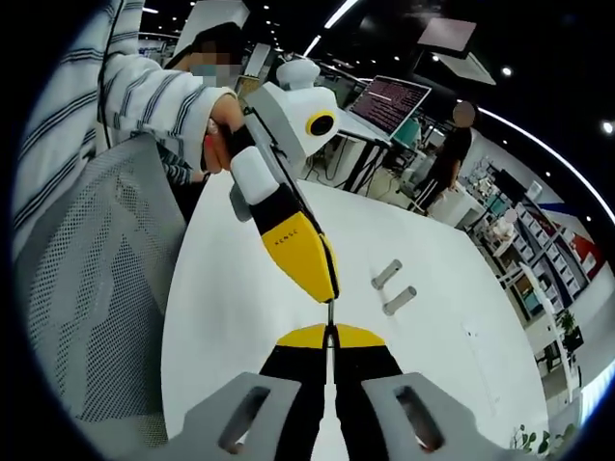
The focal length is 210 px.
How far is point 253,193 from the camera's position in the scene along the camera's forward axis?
110 mm

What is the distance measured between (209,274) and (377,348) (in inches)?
9.51

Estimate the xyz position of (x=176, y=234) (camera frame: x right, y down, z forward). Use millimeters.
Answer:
(-206, 6, 274)

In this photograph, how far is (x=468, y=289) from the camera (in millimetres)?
465

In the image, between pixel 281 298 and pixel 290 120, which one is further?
pixel 281 298

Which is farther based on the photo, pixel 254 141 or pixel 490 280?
pixel 490 280

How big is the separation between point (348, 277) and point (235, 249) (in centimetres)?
19.2

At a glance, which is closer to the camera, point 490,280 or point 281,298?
point 281,298

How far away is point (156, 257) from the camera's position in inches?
8.81

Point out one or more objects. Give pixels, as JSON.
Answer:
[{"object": "thin cotter pin", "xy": [331, 310]}]

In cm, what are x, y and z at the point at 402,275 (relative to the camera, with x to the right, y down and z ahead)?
(20.2, 9.6, 39.9)

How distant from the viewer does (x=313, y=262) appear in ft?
0.358

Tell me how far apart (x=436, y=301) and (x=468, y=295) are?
0.654 ft

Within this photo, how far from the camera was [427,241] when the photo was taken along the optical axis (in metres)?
0.568

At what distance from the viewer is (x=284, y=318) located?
9.68 inches

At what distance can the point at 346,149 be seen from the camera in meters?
2.033

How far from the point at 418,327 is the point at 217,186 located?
0.482 metres

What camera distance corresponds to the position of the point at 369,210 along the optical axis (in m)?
0.558
